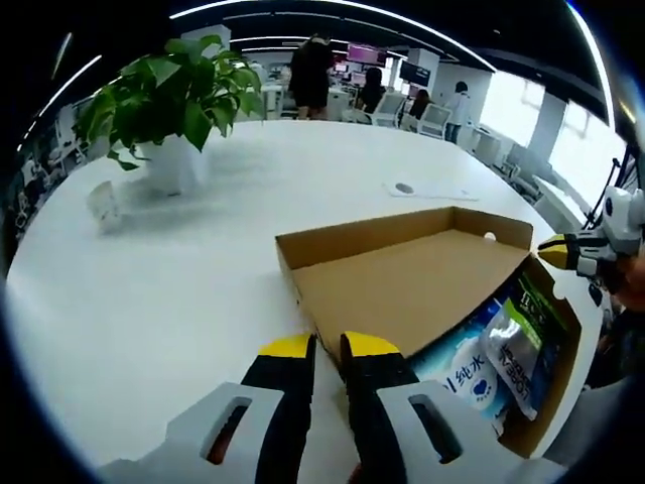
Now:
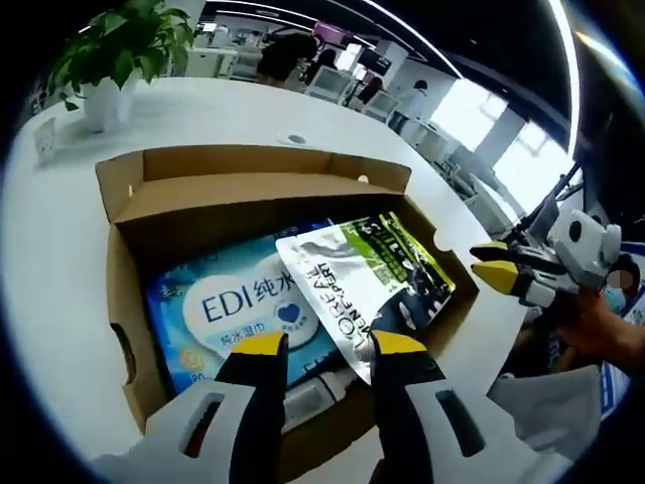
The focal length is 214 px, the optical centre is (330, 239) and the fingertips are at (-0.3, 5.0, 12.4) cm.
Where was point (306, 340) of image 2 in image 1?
[490, 403]
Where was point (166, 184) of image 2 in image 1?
[318, 273]
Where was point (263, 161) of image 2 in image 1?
[402, 232]
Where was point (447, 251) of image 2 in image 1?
[562, 299]
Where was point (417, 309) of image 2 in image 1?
[550, 357]
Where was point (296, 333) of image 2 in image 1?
[485, 400]
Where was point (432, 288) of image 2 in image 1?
[555, 335]
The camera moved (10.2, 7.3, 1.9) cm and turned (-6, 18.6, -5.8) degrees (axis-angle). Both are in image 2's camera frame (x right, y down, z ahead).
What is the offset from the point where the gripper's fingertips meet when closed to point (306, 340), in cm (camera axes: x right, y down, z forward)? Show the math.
Same point in image 1: (490, 403)
Lens distortion: too large to triangulate
Estimated depth ≈ 13.9 cm
Right of the camera ≈ -1.7 cm
Down from the camera ≈ 7.1 cm
From the fingertips = (right, down, depth) − fingertips = (-1.7, 7.1, 13.9) − (-0.3, 5.0, 12.4) = (-1.4, 2.1, 1.5) cm
Would closing now pinch that exact spot? no
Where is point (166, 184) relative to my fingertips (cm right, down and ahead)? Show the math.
Same point in image 1: (318, 273)
Lens distortion: too large to triangulate
Estimated depth ≈ 17.7 cm
Right of the camera ≈ -17.9 cm
Down from the camera ≈ -6.1 cm
From the fingertips = (right, down, depth) − fingertips = (-17.9, -6.1, 17.7) − (-0.3, 5.0, 12.4) = (-17.6, -11.1, 5.3) cm
Would closing now pinch that exact spot? no
